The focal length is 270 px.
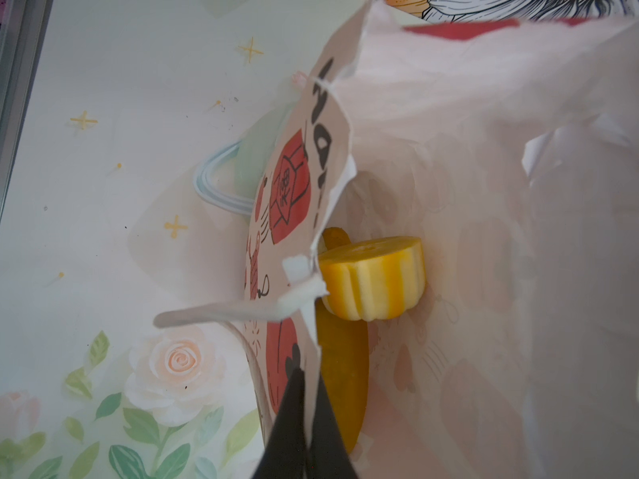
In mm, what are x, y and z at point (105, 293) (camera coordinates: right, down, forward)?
(-218, 51, 265)

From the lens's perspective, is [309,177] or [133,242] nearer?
[309,177]

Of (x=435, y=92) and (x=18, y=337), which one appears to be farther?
(x=18, y=337)

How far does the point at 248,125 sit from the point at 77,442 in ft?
1.15

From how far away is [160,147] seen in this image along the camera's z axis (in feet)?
0.93

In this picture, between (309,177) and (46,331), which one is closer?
(309,177)

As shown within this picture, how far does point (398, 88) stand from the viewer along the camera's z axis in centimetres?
10.3

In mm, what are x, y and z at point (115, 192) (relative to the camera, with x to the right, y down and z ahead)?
(-214, -46, 270)

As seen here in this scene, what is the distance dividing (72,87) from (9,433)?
318mm

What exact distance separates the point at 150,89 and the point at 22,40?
0.448 ft

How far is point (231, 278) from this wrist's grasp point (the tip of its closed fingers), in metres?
0.23

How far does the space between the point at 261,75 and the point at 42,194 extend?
0.26 meters

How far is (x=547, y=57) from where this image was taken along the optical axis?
9.3 cm

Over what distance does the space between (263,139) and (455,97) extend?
24.6cm

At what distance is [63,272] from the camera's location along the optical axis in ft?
0.84

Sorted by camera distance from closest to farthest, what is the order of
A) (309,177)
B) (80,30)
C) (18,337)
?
(309,177) → (18,337) → (80,30)

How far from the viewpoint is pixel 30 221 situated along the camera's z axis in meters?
0.25

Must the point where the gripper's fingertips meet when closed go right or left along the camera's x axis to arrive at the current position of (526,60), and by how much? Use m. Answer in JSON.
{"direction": "right", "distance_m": 0.075}

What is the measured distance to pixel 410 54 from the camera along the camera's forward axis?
0.09 metres

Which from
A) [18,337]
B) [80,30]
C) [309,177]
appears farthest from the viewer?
[80,30]

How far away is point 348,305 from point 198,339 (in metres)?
0.21

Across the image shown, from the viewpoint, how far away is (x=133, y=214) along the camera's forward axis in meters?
0.27

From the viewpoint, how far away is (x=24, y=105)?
251 millimetres

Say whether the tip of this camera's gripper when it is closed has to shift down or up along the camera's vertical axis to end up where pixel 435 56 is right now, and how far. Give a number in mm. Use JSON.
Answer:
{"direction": "up", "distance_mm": 104}

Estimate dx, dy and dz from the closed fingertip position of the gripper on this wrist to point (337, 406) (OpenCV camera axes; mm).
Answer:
(17, 65, 103)

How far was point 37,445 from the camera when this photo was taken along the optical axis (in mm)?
245

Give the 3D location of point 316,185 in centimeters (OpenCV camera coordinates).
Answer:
(-0.1, -1.6, 8.5)
